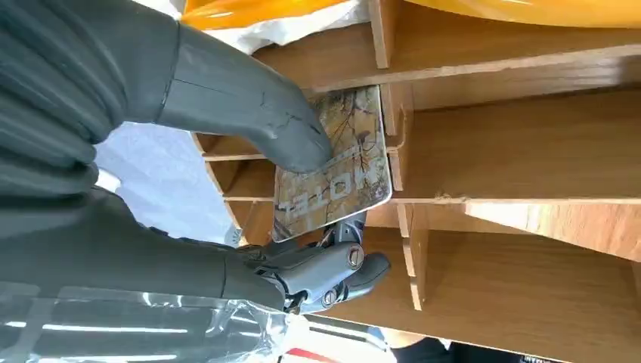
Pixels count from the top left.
Which has the lower depth value, the spot at pixel (366, 340) or the spot at pixel (119, 186)?
Answer: the spot at pixel (119, 186)
how far is it the spot at pixel (363, 344) to the spot at pixel (366, 340)
Answer: 0.07 m
How far into the scene is the spot at pixel (363, 344), counting from the camera?
Answer: 5.42 m
